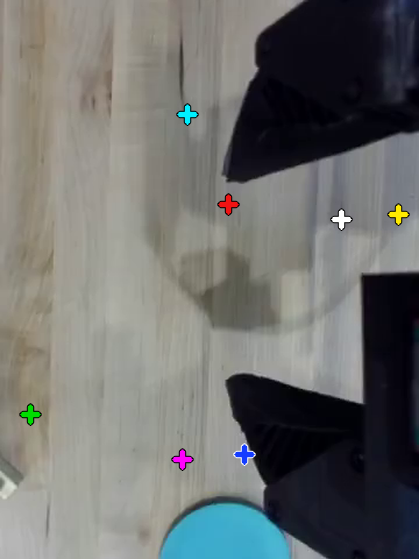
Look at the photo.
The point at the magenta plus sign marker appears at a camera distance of 37.2 cm.
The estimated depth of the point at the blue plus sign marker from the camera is 37.5 cm.
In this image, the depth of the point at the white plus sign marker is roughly 37.2 cm.
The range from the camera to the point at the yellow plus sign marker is 37.4 cm.
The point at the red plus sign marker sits 36.6 cm from the camera.
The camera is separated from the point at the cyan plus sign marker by 36.1 cm.
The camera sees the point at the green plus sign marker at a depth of 36.4 cm.
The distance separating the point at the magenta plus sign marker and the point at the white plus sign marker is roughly 25.1 cm.
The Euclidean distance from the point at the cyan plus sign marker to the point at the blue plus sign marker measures 29.8 cm.
